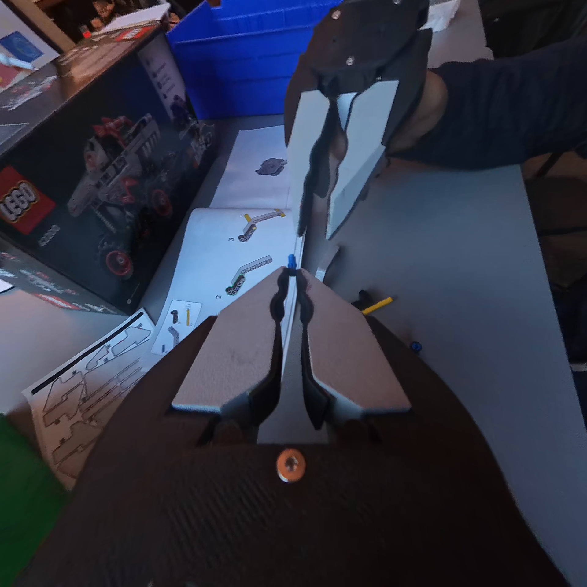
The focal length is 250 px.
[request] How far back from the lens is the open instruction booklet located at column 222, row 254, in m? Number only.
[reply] 0.251
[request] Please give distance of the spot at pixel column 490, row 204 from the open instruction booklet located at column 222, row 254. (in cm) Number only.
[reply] 28.2
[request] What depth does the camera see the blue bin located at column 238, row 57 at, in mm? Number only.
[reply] 344
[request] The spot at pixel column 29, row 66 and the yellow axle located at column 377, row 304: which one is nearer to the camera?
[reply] yellow axle located at column 377, row 304
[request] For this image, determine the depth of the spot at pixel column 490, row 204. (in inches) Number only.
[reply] 10.1
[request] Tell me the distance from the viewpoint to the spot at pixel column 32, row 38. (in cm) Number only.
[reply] 27.6
